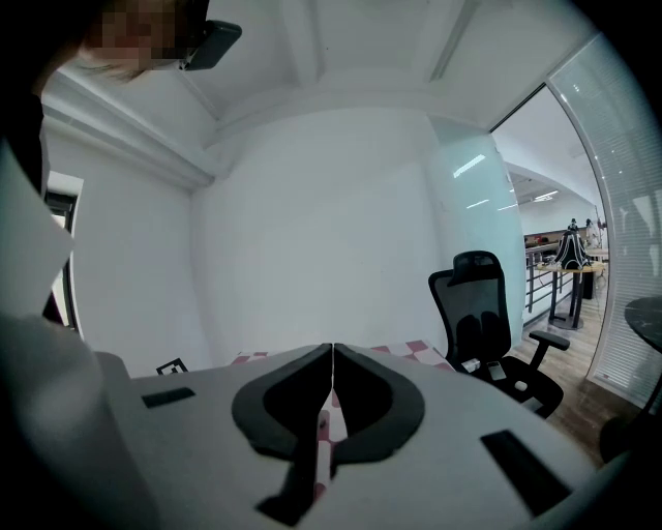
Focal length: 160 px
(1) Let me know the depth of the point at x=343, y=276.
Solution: 1103 mm.
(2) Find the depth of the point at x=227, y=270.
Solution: 1164 mm.
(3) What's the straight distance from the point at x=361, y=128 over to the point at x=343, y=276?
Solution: 1232 mm.
